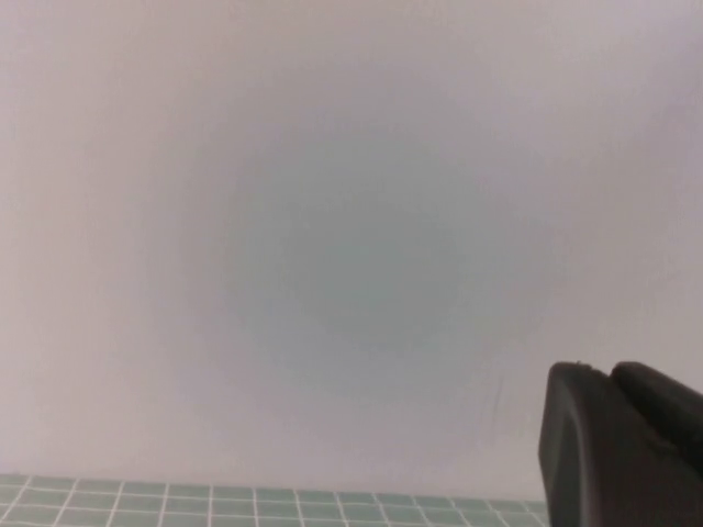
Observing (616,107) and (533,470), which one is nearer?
(616,107)

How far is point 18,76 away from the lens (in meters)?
0.641

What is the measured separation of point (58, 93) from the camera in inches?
25.58

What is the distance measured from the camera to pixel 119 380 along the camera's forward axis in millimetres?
733

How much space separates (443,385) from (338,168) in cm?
28.8

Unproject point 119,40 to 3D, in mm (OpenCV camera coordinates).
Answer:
(-220, -227, 646)

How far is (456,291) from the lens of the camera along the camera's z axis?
2.492 ft

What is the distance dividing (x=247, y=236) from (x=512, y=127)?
0.309m

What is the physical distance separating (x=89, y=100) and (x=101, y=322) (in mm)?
230

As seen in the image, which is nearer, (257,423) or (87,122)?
(87,122)

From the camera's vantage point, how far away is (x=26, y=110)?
0.650m

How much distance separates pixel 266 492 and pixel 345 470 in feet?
0.318

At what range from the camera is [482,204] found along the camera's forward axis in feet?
2.419

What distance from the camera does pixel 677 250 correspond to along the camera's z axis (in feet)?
2.574

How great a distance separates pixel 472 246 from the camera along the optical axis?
0.748 meters

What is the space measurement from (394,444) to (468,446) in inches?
3.63

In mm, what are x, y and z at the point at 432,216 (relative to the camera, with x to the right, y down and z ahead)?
(94, -64, 732)

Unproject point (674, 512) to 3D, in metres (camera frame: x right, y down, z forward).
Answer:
(0.034, 0.024, 0.069)

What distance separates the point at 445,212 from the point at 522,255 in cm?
10.6

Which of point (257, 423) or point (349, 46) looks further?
point (257, 423)

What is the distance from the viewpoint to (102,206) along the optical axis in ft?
2.236
